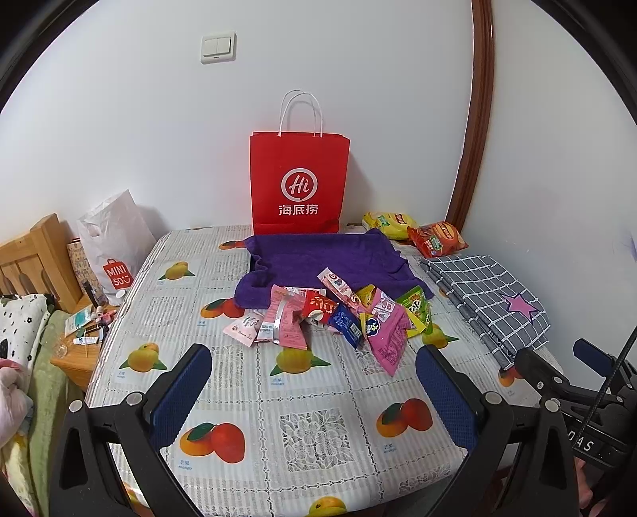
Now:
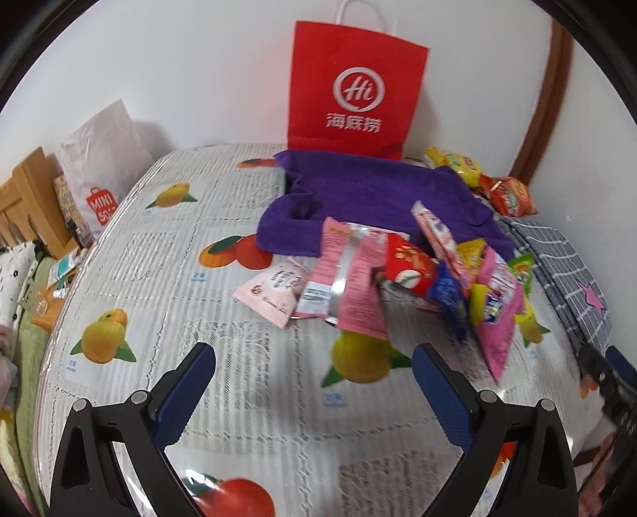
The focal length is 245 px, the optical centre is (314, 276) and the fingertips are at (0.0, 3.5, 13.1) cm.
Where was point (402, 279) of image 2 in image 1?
[311, 316]
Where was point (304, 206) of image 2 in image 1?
[262, 277]
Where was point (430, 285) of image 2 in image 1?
[329, 316]
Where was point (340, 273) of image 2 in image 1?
[278, 316]
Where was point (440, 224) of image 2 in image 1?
[339, 280]
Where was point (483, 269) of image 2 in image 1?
[373, 303]
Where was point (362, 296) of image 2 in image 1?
[290, 327]
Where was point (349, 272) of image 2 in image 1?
[282, 314]
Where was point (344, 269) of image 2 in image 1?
[280, 313]
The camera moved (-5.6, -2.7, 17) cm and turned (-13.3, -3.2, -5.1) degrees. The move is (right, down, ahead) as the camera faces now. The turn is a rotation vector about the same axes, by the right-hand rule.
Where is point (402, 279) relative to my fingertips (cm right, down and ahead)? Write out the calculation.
In image 1: (311, 316)
Lens distortion: small
Corrected for the turn = (311, 316) rotated by (13.3, 3.2, 5.1) degrees = (324, 259)
Shift in x = 324 − 402 = -78 px
Pixels from centre = 324 − 314 = 10 px
Depth = (focal length × move right − pixels from centre × move ahead) / shift = (245 × (-5.6) − 10 × 17) / (-78) = (-1372 − 170) / (-78) = -1542 / (-78) = 19.8 cm
Right of the camera ≈ 7.4 cm
Down from the camera ≈ 0.3 cm
Offset = (right, down, depth) − fingertips = (7.4, 0.3, 19.8) − (0.0, 3.5, 13.1) = (7.4, -3.2, 6.7) cm
Between the fingers? no
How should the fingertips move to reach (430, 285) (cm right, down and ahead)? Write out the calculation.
In image 1: (329, 316)
Lens distortion: too large to triangulate
Depth ≈ 19.0 cm
Right of the camera ≈ 9.7 cm
Down from the camera ≈ 0.8 cm
Offset = (right, down, depth) − fingertips = (9.7, 0.8, 19.0) − (0.0, 3.5, 13.1) = (9.7, -2.7, 5.9) cm
Between the fingers? no
